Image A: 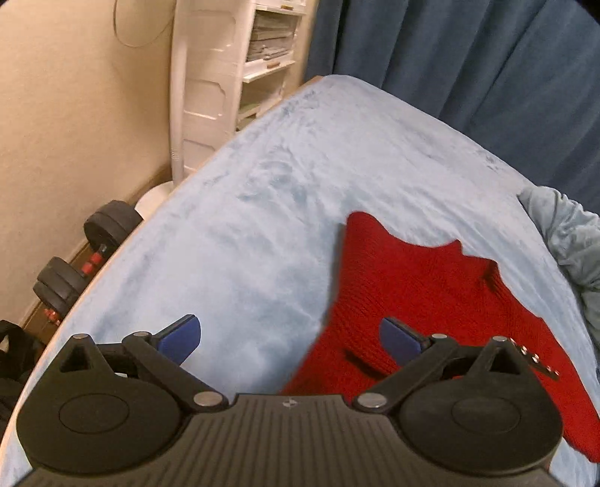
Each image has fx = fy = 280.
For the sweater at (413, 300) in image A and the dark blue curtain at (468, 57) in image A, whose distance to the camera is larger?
the dark blue curtain

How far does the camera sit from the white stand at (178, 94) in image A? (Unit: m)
0.585 meters

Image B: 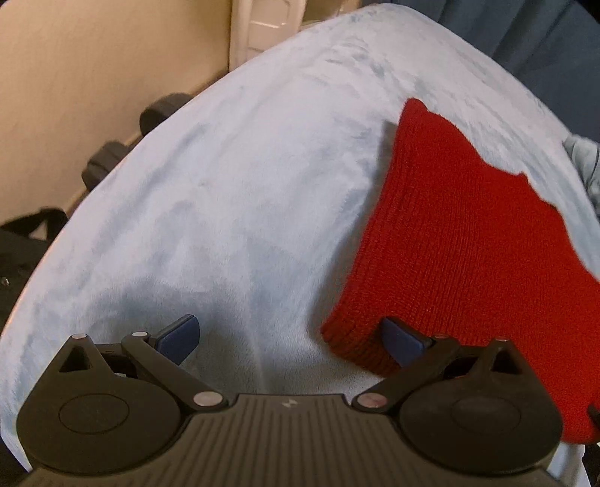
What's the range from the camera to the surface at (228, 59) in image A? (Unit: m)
0.641 meters

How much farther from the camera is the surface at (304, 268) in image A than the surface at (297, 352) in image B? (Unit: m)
0.146 meters

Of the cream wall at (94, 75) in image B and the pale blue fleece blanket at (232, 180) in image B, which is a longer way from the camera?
the cream wall

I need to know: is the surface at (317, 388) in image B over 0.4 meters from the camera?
nope

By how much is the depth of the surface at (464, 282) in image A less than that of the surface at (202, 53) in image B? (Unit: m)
0.375 meters

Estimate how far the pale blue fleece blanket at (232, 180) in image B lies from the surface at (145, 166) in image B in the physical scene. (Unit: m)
0.079 meters

